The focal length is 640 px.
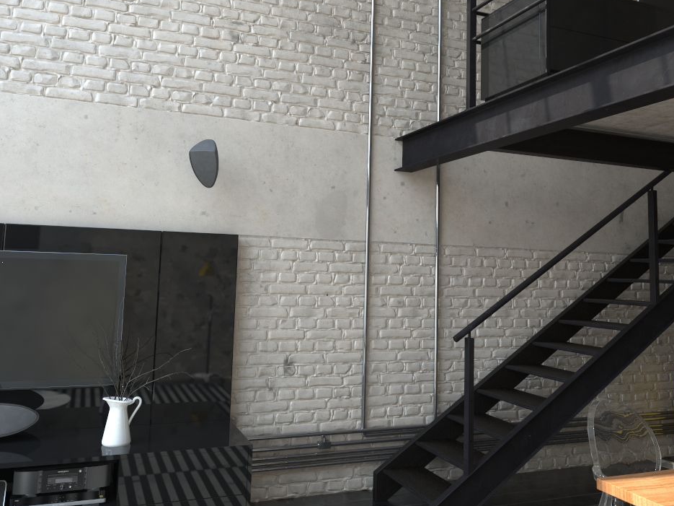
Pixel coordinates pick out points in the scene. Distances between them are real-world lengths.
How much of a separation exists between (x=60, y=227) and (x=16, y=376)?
34.0 inches

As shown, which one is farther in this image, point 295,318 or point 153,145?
point 295,318

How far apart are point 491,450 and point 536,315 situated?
5.15 feet

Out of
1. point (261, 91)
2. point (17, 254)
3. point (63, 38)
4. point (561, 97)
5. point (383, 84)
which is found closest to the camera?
point (561, 97)

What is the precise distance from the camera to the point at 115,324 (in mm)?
3836

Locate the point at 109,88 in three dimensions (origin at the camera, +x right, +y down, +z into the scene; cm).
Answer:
(-144, -104, 398)

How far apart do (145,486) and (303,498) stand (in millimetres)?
1336

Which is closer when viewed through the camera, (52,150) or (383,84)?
(52,150)

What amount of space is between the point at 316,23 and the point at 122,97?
147 cm

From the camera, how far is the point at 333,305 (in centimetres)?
451

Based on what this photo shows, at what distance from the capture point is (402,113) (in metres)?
4.74

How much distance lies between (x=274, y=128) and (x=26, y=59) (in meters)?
1.58

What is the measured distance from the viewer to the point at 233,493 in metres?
3.53

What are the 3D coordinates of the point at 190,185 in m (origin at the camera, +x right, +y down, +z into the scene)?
(-0.96, -0.44, 4.16)

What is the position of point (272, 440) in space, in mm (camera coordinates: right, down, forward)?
(-428, 1234, 4339)

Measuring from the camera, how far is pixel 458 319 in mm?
4880

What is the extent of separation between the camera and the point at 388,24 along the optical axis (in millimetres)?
4705

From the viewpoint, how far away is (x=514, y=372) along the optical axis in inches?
188

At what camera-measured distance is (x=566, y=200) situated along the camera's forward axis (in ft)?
17.3

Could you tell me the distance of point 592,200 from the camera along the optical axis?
5371 mm

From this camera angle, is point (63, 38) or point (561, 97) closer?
point (561, 97)

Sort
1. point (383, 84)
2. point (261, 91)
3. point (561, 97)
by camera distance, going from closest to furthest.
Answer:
point (561, 97), point (261, 91), point (383, 84)

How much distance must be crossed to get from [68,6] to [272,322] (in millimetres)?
2400
